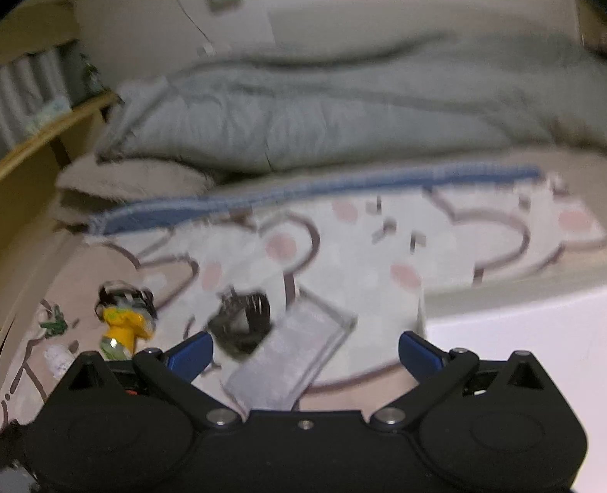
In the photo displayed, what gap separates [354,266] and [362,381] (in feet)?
0.471

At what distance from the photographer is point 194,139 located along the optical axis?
1.759 feet

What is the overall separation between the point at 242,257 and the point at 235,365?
161mm

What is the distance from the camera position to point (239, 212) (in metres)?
0.445

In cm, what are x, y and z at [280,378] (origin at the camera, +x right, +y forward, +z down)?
(-2.2, 24.2, 11.9)

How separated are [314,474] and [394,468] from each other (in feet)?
0.048

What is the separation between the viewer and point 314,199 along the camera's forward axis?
428 mm

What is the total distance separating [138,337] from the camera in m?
0.333

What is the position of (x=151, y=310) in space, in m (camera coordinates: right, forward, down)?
(-0.207, 0.344, 0.084)

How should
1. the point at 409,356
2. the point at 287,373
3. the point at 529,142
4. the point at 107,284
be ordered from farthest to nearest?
the point at 529,142 → the point at 107,284 → the point at 287,373 → the point at 409,356

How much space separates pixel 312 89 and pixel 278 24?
1.613 feet

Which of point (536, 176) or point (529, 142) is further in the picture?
point (529, 142)

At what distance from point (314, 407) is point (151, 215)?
1.543 feet

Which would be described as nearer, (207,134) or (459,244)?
(459,244)

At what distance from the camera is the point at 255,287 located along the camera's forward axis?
14.05 inches

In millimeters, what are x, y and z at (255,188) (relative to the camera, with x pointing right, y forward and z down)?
(-102, 596, -124)

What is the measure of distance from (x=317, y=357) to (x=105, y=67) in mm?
1394

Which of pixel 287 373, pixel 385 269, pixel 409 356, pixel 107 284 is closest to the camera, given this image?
pixel 409 356

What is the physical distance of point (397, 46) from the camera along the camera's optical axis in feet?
2.289

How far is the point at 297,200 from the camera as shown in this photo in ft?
1.420

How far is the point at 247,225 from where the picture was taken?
43.4 centimetres

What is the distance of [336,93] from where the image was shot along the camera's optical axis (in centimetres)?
58.4
